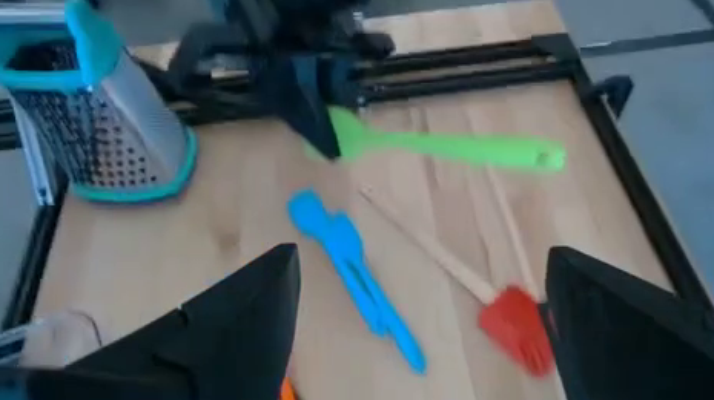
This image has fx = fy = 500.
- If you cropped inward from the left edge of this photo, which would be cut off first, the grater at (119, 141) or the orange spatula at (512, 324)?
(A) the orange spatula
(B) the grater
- B
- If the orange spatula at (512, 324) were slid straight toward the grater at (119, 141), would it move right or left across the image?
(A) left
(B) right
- A
